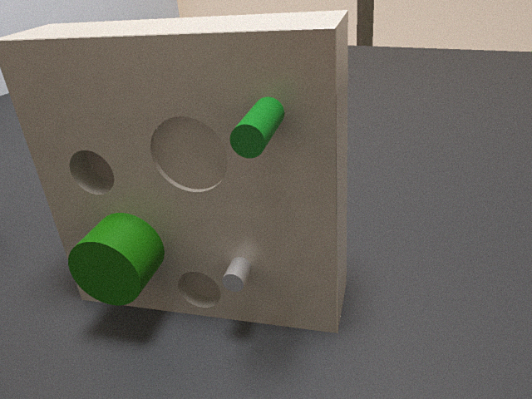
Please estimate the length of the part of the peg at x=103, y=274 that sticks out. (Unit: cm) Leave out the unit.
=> 3.2
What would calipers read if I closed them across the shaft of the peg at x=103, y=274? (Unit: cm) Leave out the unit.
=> 4.7
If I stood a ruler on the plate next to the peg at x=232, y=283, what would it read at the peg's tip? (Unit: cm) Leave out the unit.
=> 1.7
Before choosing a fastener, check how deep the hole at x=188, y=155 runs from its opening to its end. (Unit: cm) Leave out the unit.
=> 0.3
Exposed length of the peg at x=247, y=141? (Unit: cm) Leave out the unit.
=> 3.8
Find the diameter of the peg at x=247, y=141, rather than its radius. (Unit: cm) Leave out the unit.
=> 1.6
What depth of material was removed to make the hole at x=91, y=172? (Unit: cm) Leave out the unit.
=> 1.8
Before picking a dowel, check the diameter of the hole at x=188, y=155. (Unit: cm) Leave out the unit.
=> 4.5
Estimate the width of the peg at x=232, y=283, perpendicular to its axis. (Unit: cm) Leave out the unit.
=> 1.3
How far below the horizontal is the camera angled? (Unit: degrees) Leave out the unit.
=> 29
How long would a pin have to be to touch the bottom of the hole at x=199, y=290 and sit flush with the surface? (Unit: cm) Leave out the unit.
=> 1.1
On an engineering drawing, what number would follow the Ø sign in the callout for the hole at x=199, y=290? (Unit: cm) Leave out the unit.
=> 3.0
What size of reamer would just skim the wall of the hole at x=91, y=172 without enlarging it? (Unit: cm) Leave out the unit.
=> 2.9
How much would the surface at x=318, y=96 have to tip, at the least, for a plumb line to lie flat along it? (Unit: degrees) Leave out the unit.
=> 0
